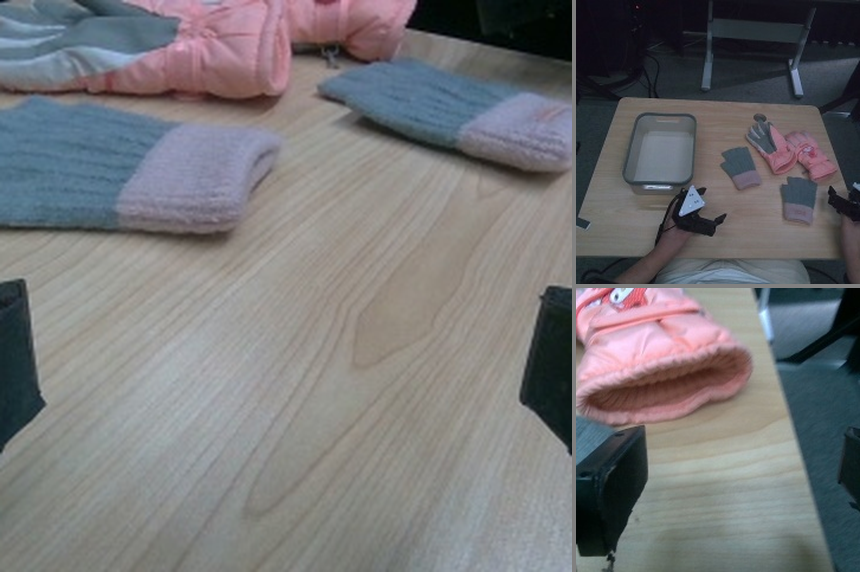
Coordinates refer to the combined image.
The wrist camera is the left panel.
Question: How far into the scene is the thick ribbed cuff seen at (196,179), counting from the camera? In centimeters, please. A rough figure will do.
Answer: 21 cm

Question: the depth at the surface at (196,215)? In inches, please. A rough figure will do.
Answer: 8 in

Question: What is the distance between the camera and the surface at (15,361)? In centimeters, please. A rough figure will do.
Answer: 8 cm

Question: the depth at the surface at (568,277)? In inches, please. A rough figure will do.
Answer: 8 in

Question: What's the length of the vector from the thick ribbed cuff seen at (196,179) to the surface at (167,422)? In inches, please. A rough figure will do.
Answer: 4 in

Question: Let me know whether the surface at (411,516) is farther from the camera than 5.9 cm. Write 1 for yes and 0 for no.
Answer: 1

